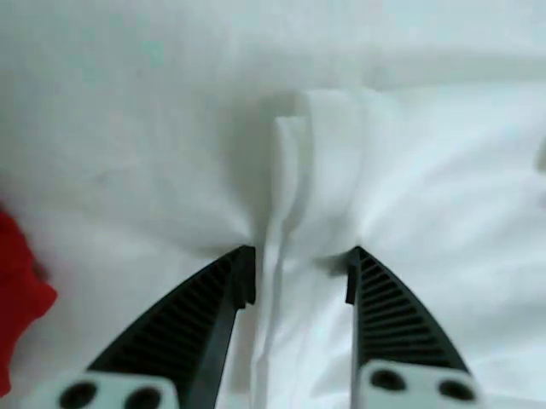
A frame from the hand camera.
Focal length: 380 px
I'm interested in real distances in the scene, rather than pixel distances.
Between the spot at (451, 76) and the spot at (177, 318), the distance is 0.100 metres.
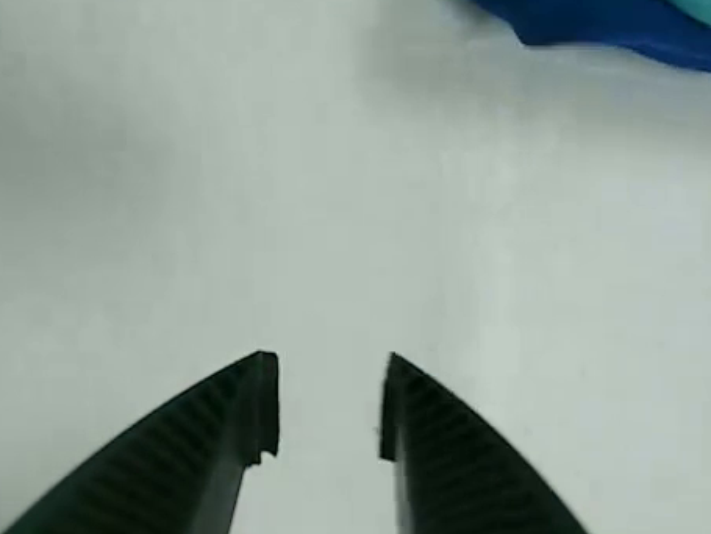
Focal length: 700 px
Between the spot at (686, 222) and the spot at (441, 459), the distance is 0.149 metres.
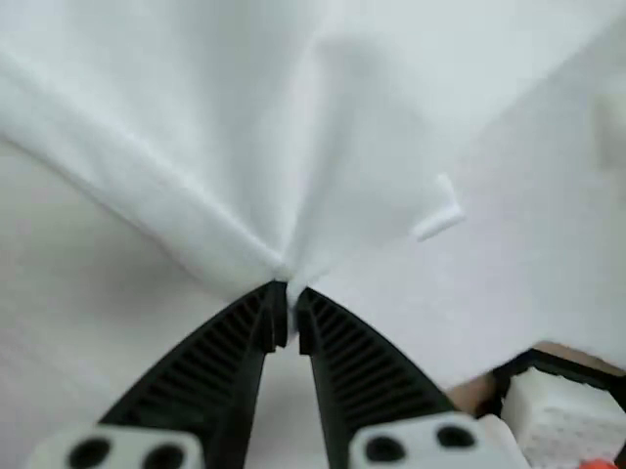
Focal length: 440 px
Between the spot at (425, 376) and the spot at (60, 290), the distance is 0.107 metres.
